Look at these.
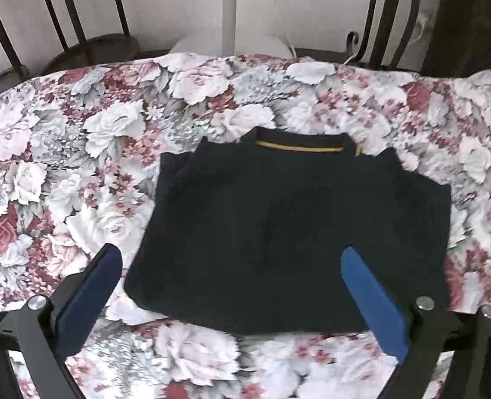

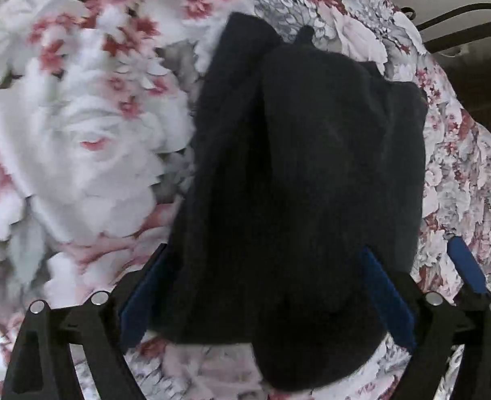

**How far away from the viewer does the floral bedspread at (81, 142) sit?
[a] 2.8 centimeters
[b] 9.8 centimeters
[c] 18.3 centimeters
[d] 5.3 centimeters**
b

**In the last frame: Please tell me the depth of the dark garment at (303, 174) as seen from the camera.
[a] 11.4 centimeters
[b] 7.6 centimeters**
a

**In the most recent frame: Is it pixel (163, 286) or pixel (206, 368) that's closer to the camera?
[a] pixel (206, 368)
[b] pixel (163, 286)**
b

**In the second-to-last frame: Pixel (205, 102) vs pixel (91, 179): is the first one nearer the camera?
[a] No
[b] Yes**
a

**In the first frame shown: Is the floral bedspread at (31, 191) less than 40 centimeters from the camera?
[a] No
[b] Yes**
b

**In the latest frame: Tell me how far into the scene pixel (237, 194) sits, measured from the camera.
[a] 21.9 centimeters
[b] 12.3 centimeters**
b

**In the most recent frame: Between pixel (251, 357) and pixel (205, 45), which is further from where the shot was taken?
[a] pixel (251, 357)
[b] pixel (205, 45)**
a

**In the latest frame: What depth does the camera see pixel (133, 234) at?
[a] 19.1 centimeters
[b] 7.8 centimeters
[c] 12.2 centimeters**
c

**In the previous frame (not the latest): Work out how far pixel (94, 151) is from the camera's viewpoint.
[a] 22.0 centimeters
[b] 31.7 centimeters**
b

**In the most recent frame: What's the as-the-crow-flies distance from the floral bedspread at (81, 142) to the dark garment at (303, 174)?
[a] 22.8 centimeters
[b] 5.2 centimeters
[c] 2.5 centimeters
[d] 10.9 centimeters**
d

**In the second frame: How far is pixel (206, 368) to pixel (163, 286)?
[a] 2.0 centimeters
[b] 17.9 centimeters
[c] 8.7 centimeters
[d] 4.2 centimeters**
c

